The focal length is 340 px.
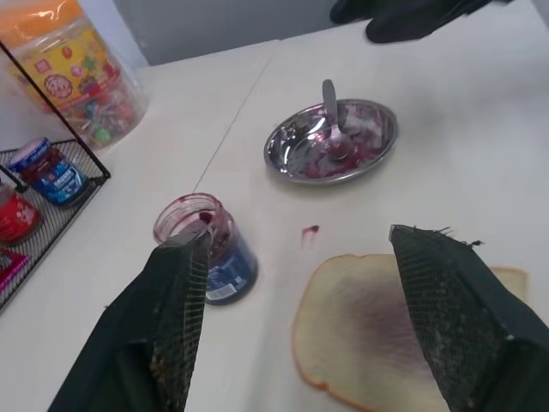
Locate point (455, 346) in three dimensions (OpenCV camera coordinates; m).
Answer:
(0.037, 0.028, 0.069)

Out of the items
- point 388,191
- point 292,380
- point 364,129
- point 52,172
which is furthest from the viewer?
point 52,172

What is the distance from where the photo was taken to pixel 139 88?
2.086ft

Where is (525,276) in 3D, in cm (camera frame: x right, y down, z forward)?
(15.7, 4.4, 21.1)

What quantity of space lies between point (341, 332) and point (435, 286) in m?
0.153

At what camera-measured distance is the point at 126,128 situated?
0.578m

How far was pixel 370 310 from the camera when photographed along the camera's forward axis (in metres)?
0.221

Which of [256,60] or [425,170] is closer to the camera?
[425,170]

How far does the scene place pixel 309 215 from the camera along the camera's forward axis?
0.315m

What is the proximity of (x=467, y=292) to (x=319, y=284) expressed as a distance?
0.614 feet

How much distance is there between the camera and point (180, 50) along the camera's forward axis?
2.781 ft

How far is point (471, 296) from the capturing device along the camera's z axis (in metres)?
0.064

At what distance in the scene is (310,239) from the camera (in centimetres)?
29.6

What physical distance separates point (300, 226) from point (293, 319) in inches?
3.57

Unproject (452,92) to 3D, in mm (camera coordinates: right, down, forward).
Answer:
(198, -128, 375)

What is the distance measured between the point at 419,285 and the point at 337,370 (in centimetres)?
14.0

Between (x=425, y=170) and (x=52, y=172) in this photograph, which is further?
(x=52, y=172)

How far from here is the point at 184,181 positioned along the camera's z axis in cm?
42.1

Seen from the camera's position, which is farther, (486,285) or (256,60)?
(256,60)

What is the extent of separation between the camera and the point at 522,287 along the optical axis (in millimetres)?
205

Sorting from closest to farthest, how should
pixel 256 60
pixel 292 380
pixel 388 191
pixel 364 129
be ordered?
pixel 292 380, pixel 388 191, pixel 364 129, pixel 256 60

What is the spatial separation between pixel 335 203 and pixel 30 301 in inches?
12.94

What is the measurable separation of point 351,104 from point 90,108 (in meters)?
0.404
